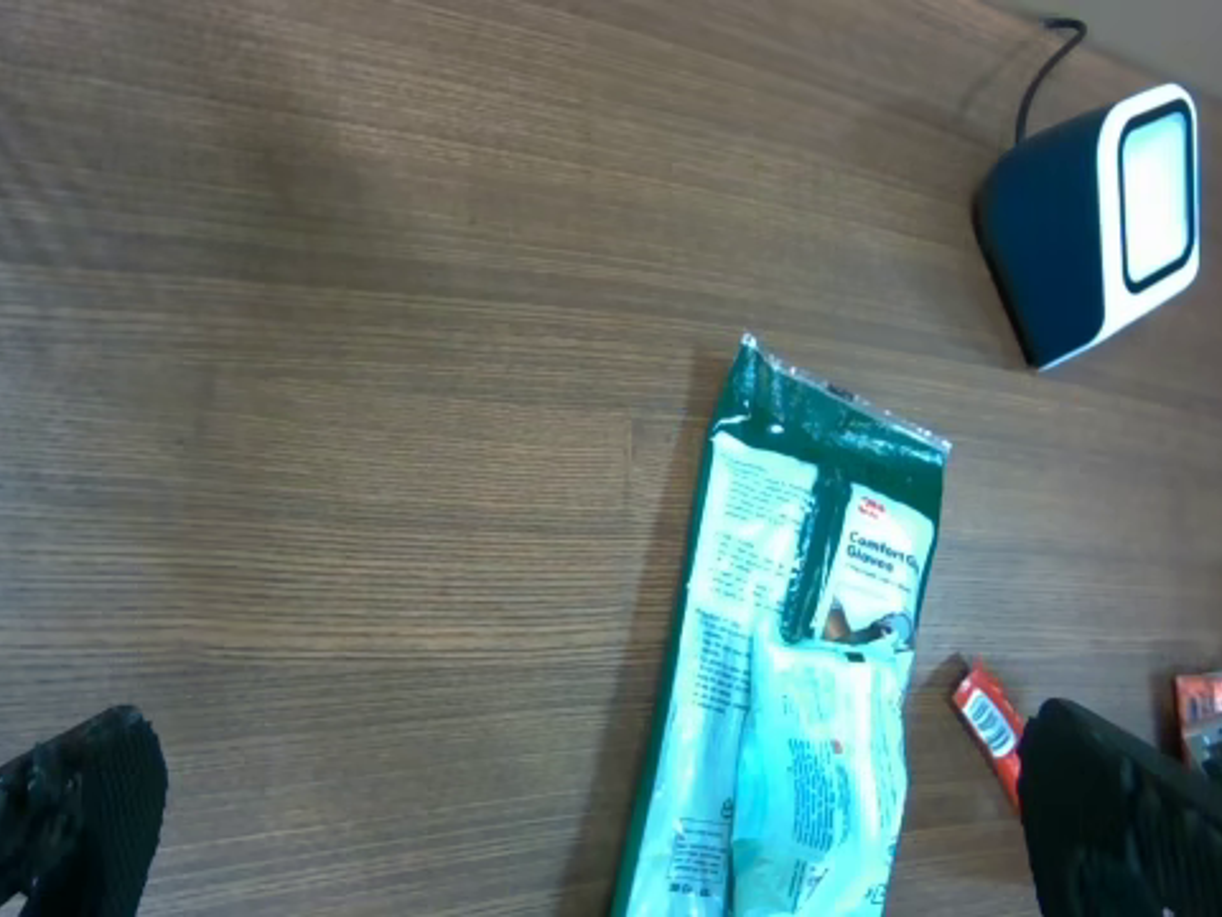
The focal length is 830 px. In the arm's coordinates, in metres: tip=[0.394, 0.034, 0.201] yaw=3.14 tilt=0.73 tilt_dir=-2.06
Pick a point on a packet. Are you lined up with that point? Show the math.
Packet: at (775, 775)
Going straight down, the gripper lands at: (353, 655)
Offset right in the image ≈ 0.155 m
Offset up in the image ≈ -0.046 m
Image right, in the arm's axes = (cos(yaw), sin(yaw)) = (cos(3.14), sin(3.14)) = (-1.000, 0.002)
Image up, in the arm's axes = (-sin(yaw), cos(yaw)) = (-0.002, -1.000)
Move = offset right × image right + offset up × image up = 0.155 × (-1.000, 0.002) + (-0.046) × (-0.002, -1.000) = (-0.155, 0.046) m
Target = tip + move = (0.394, 0.034) + (-0.155, 0.046) = (0.239, 0.080) m
Length of the move = √((-0.155)² + 0.046²) = 0.162 m
Lined up (within 0.02 m)? 0.162 ≥ 0.02, so no
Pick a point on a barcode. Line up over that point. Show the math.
Barcode: at (983, 714)
Going straight down, the gripper lands at: (353, 655)
Offset right in the image ≈ 0.300 m
Offset up in the image ≈ -0.033 m
Image right, in the arm's axes = (cos(yaw), sin(yaw)) = (cos(3.14), sin(3.14)) = (-1.000, 0.002)
Image up, in the arm's axes = (-sin(yaw), cos(yaw)) = (-0.002, -1.000)
Move = offset right × image right + offset up × image up = 0.300 × (-1.000, 0.002) + (-0.033) × (-0.002, -1.000) = (-0.300, 0.034) m
Target = tip + move = (0.394, 0.034) + (-0.300, 0.034) = (0.094, 0.068) m
Length of the move = √((-0.300)² + 0.034²) = 0.302 m
Already lined up (within 0.02 m)? 0.302 ≥ 0.02, so no
